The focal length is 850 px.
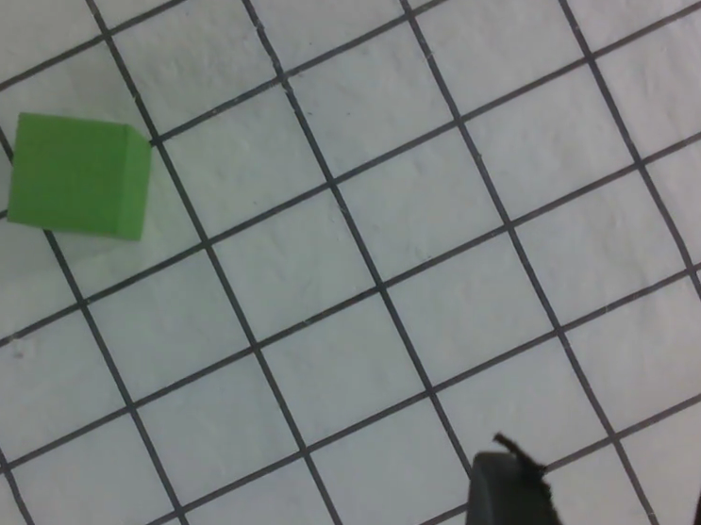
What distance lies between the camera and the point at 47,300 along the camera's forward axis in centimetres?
28.7

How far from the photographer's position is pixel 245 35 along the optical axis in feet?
0.984

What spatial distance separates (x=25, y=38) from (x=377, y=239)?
142mm

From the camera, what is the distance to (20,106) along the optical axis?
0.961ft

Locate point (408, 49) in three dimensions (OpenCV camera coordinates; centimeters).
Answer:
(2.0, -7.4, 30.3)

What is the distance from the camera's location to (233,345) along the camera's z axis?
28.9 cm

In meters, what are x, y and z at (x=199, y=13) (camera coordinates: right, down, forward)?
(-0.053, -0.087, 0.300)

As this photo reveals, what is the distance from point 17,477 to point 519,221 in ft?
0.633

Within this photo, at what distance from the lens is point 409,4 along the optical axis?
0.997 feet

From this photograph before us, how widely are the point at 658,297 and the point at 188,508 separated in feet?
0.573

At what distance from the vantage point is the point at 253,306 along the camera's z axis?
0.291 meters

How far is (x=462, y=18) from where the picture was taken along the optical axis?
30.5 cm

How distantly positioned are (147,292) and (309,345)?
5.9cm

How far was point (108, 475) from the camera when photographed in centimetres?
28.3

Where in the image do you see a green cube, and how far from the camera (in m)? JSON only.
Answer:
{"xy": [81, 176], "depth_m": 0.257}
